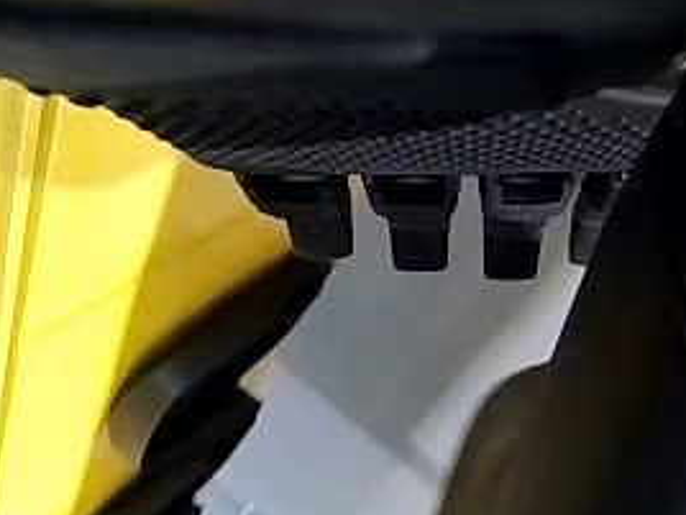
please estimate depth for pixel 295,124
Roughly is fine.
about 91 mm
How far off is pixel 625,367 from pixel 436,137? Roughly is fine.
about 40 mm
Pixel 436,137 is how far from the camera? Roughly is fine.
about 87 mm
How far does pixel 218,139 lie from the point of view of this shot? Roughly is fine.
about 95 mm
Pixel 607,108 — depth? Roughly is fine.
about 79 mm
